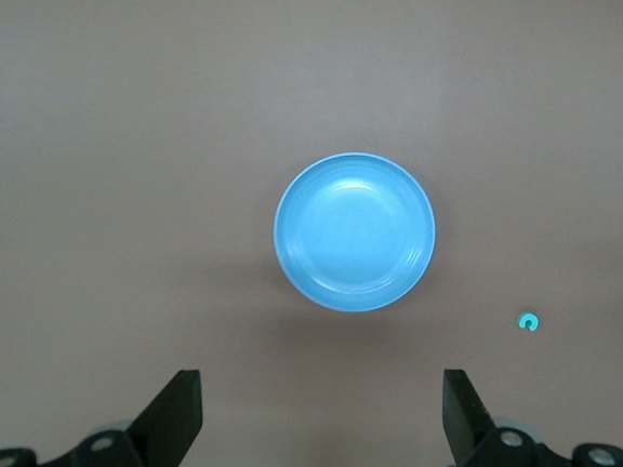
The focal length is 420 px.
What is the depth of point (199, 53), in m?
0.514
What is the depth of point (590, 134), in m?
0.529
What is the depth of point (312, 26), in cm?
51.1
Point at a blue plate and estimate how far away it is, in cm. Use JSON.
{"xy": [354, 224], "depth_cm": 53.4}
